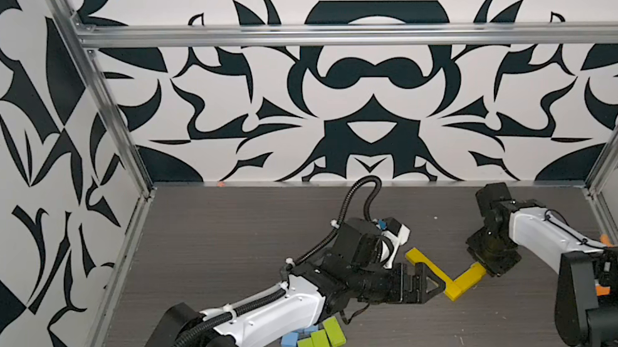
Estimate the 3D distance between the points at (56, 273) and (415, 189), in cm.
82.7
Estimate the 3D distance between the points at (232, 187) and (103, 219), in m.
0.313
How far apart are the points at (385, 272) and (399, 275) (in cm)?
2.6
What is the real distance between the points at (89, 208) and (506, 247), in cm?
87.2
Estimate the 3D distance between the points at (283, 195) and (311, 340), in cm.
44.3
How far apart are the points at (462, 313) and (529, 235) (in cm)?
30.1
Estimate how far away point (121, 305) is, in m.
1.022
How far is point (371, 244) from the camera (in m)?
0.711
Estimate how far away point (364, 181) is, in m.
0.696
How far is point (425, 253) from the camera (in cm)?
107.0
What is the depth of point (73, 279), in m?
0.969
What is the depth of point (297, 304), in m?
0.603
